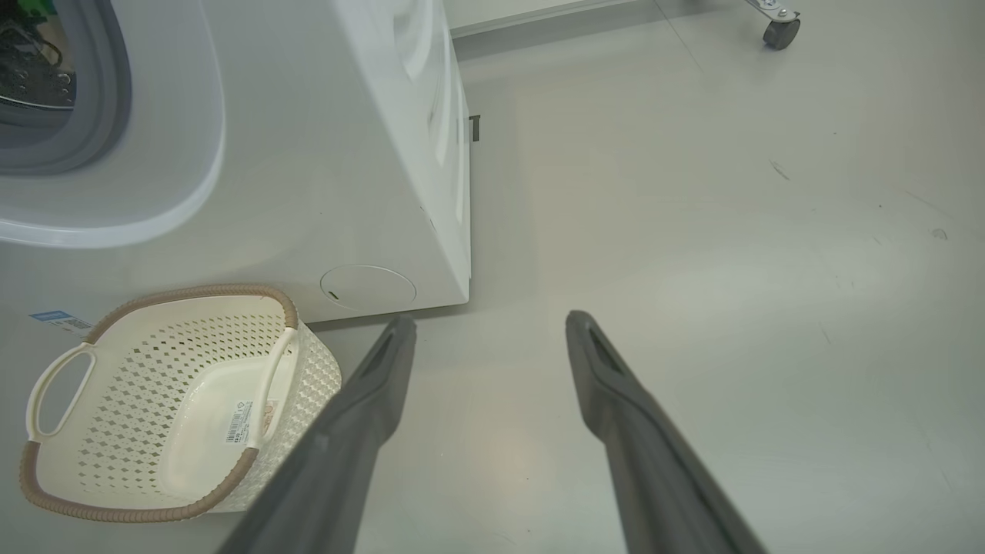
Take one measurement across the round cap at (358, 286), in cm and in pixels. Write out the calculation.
Actual size ≈ 10.9 cm
Endpoints: (321, 279), (414, 298)
Size in the image = √((414 - 321)² + (298 - 279)²) = 95 px
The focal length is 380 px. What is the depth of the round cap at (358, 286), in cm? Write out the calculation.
Distance from the camera = focal length · actual size / size in the image = 380 · 10.9 / 95 = 43.6 cm
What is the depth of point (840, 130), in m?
0.56
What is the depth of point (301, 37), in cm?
21.5
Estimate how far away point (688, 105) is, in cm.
64.8
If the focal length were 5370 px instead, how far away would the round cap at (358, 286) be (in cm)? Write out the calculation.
Distance from the camera = focal length · actual size / size in the image = 5370 · 10.9 / 95 = 616.1 cm
